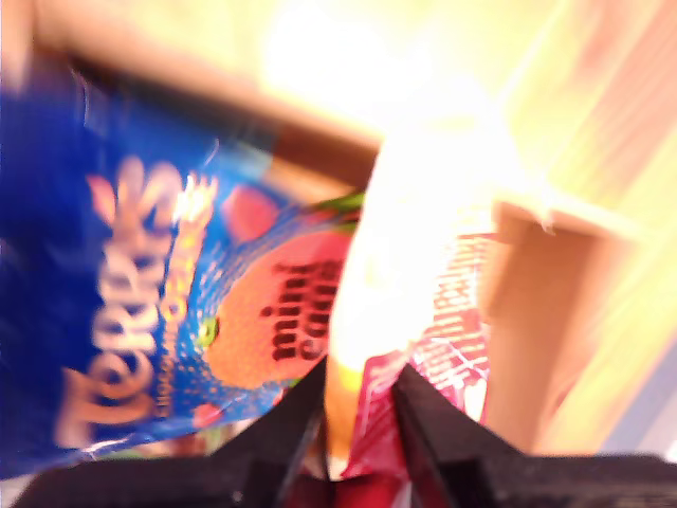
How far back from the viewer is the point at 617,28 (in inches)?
11.85

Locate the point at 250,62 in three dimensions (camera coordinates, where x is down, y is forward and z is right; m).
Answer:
(-0.101, 0.247, -0.049)

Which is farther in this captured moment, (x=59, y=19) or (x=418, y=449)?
(x=59, y=19)

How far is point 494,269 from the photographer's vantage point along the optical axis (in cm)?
28.9

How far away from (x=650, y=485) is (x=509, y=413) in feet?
0.850

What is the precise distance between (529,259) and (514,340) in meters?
0.050

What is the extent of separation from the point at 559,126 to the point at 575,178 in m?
0.034

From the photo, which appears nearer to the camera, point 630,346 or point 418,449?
point 418,449

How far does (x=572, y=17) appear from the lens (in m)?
0.293

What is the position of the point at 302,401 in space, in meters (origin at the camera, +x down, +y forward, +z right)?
(0.029, 0.099, -0.009)

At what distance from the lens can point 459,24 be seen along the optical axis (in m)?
0.275

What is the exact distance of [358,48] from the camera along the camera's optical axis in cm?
26.1

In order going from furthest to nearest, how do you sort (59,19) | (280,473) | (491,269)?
(491,269) → (59,19) → (280,473)

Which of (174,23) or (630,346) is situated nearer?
(174,23)

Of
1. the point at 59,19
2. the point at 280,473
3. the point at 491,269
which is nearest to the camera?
the point at 280,473

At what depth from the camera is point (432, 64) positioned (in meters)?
0.272

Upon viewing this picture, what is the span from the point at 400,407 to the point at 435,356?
0.150ft

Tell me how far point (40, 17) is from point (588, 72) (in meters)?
0.302

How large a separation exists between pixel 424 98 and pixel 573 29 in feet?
0.356

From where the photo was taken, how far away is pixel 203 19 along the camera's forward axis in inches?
9.45

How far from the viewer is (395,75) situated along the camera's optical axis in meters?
0.267

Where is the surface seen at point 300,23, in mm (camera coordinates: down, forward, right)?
(-124, 252, -23)

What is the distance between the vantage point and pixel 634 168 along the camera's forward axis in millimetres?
310
